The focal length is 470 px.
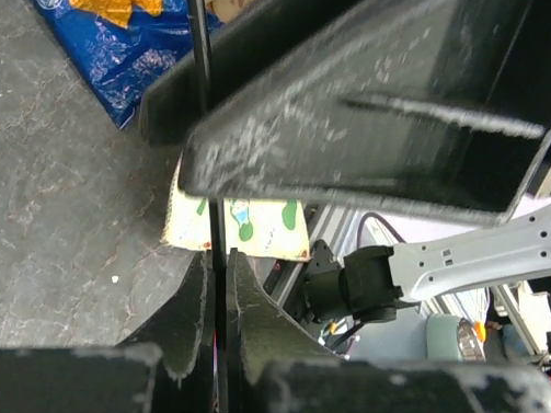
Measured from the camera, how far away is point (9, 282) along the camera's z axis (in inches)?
13.91

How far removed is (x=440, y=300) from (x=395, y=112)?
1.011 m

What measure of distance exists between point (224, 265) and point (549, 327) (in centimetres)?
160.8

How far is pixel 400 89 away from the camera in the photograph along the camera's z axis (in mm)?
105

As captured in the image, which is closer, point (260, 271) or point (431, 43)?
point (431, 43)

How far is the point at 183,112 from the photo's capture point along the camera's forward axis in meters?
0.114

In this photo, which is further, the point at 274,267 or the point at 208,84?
the point at 274,267

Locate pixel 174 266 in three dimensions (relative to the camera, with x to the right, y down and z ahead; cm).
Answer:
(-10.8, 6.4, 49.5)

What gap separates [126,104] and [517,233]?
0.413 m

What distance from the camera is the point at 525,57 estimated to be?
11.5cm

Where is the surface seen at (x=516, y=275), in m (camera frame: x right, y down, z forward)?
(0.231, 0.067, 0.482)

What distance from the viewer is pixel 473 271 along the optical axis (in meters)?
0.507

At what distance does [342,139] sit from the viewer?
0.103m

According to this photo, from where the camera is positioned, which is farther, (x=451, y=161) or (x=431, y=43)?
(x=451, y=161)

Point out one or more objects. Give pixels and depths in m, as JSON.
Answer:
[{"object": "blue snack bag", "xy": [107, 18], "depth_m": 0.457}]

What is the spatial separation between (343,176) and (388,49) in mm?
29

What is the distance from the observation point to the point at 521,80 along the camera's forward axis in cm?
11.6

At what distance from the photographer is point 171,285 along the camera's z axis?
484 millimetres
